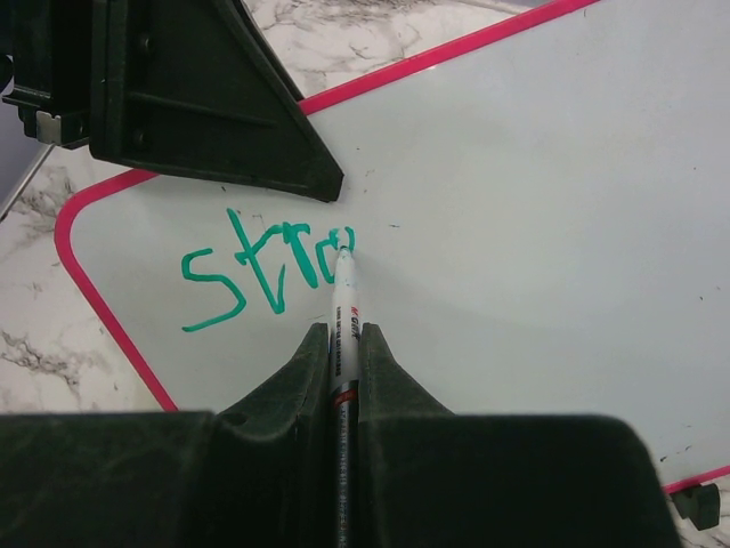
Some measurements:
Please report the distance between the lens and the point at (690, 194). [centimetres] 19.4 centimetres
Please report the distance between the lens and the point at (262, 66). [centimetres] 15.0 centimetres
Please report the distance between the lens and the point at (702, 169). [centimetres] 19.0 centimetres
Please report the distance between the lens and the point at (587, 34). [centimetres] 16.7 centimetres
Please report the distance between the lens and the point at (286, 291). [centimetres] 19.9 centimetres
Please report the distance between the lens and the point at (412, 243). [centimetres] 19.4 centimetres
